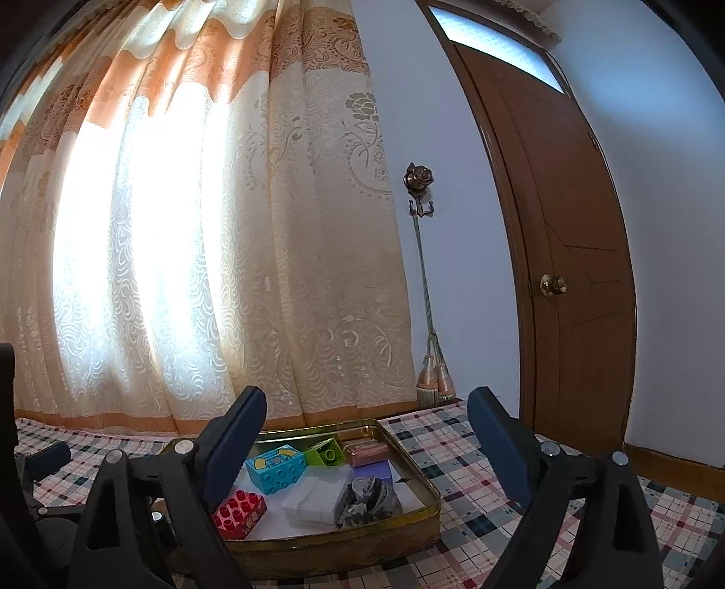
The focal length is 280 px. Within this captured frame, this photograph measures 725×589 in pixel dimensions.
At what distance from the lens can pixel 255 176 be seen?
0.396 meters

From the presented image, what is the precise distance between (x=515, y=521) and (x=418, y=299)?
0.431 m

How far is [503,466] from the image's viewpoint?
74mm

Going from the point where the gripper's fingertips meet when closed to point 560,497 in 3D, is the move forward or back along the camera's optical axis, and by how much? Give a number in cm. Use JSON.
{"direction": "back", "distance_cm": 8.2}

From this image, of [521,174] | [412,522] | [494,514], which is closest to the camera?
[412,522]

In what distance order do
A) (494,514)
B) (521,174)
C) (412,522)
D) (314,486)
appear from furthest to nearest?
(521,174) → (314,486) → (494,514) → (412,522)

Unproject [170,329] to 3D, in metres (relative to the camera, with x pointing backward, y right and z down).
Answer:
(-0.376, -0.321, 0.028)

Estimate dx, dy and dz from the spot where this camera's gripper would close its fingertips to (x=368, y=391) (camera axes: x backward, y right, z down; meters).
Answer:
(-0.343, 0.003, 0.100)

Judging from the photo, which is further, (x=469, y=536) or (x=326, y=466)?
(x=326, y=466)

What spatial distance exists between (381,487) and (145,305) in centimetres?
45.7

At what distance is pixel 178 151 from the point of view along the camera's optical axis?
369mm

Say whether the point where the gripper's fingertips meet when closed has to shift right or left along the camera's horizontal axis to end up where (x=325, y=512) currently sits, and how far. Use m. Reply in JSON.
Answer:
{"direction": "left", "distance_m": 0.036}

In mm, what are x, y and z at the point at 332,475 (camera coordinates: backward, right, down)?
(-251, -34, 168)

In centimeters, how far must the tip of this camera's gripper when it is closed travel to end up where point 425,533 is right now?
14.4

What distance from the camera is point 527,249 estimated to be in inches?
24.99

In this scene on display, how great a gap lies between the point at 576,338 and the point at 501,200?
0.490 meters

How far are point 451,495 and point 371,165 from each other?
49.6cm

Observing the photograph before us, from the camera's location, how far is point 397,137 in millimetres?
546

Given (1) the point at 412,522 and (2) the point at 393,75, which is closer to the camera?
(1) the point at 412,522

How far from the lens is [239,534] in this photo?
0.168m

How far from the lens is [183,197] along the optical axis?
37.6 cm

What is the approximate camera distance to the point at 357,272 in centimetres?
44.7

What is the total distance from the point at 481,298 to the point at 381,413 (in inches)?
13.22

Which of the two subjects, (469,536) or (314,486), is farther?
(314,486)

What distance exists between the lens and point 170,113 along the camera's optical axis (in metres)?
0.352

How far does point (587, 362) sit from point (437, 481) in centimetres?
81.2

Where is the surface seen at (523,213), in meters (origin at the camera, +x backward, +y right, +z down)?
(-0.636, 0.430, -0.270)
